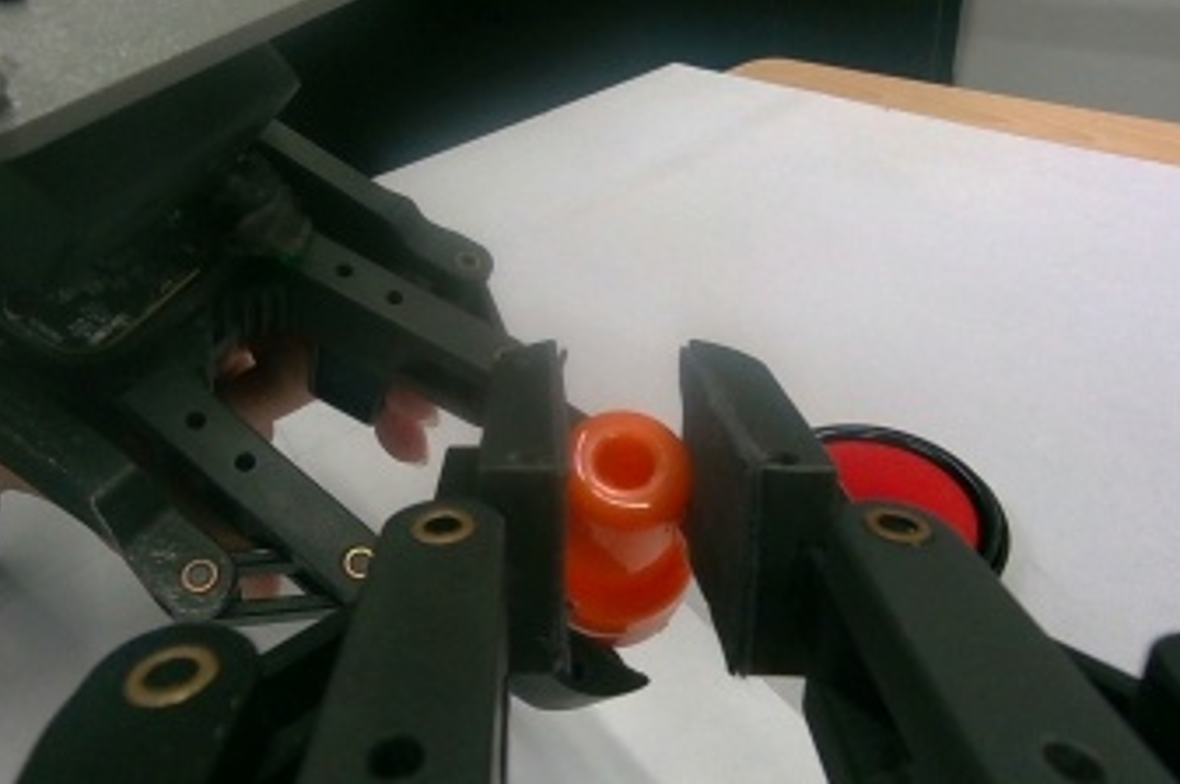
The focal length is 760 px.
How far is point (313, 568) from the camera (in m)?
0.111
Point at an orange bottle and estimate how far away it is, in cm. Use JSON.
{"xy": [632, 460], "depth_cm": 9.5}
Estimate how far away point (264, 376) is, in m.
0.173
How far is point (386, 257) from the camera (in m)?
0.146
